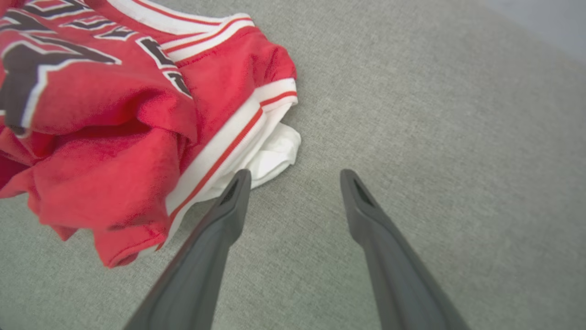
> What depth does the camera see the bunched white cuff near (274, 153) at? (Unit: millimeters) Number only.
149
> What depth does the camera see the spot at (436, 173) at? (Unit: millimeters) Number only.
160
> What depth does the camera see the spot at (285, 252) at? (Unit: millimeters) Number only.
148
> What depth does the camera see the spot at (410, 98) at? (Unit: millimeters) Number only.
173
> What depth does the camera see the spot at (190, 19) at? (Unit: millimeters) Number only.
181
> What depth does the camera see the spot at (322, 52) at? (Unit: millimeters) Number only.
181
